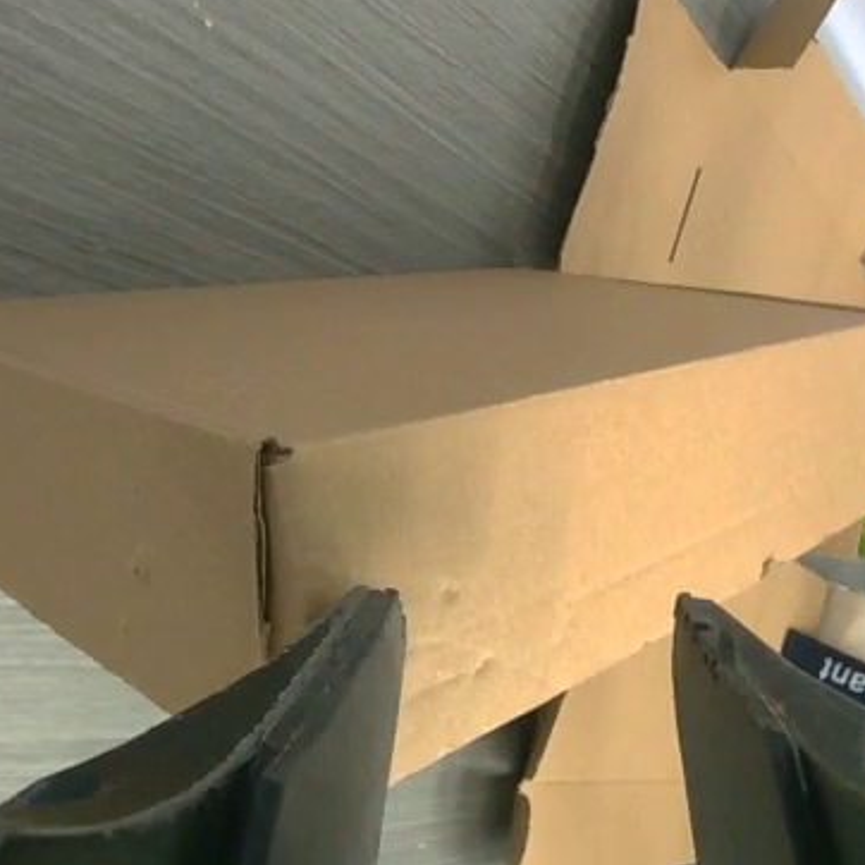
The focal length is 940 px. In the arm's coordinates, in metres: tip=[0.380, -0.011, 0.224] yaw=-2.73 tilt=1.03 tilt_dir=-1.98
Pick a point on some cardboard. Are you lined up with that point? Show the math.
Cardboard: pixel (173, 467)
Where the gripper would land if it went straight down: (411, 567)
Error right in the picture ≈ -0.026 m
Error up in the picture ≈ 0.019 m
Picture right, in the arm's axes = (cos(yaw), sin(yaw)) = (cos(-2.73), sin(-2.73)) = (-0.916, -0.400)
Picture up, in the arm's axes = (-sin(yaw), cos(yaw)) = (0.400, -0.916)
Move = error right · picture right + error up · picture up = -0.026 · (-0.916, -0.400) + 0.019 · (0.400, -0.916) = (0.031, -0.007) m
New position = tip + move = (0.380, -0.011) + (0.031, -0.007) = (0.411, -0.018) m
Distance to move = √(0.031² + (-0.007)²) = 0.032 m
Lined up (within 0.02 m)? 0.032 ≥ 0.02, so no
